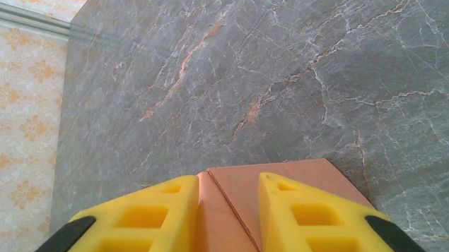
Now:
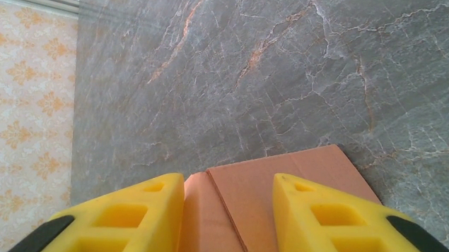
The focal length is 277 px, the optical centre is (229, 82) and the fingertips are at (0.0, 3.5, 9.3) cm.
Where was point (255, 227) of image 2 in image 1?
out of view
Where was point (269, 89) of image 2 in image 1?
[266, 147]
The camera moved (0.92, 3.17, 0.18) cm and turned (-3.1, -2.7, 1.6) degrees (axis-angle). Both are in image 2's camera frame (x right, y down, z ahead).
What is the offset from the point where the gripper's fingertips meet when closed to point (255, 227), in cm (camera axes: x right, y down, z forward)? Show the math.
In image 1: out of view, so can't triangulate
Depth ~ 9.0 cm
Right of the camera = (x - centre x) * depth / focal length = (255 - 229) * 9.0 / 277 = 0.8 cm
Down from the camera = (y - centre y) * depth / focal length = (227 - 82) * 9.0 / 277 = 4.7 cm
Offset = (right, down, depth) - fingertips = (0.8, 4.7, 9.0) - (0.0, 3.5, 9.3) = (0.8, 1.2, -0.3) cm
Between the fingers? yes
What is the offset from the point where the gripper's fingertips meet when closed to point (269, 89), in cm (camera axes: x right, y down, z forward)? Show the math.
In image 1: (266, 147)
Lens distortion: small
Corrected for the turn = (266, 147) rotated by (3.1, 2.7, -1.6) degrees = (280, 131)
Shift in y = 131 - 89 = 42 px
Pixels from centre = 131 - 82 = 49 px
Depth = (focal length * move down - pixels from centre * move ahead) / shift = (277 * 3.17 - 49 * 0.18) / 42 = (878.09 - 8.82) / 42 = 869.27 / 42 = 20.7 cm
Right of the camera = (x - centre x) * depth / focal length = (269 - 229) * 20.7 / 277 = 3.0 cm
Down from the camera = (y - centre y) * depth / focal length = (89 - 82) * 20.7 / 277 = 0.5 cm
Offset = (right, down, depth) - fingertips = (3.0, 0.5, 20.7) - (0.0, 3.5, 9.3) = (3.0, -3.0, 11.4) cm
Between the fingers? no
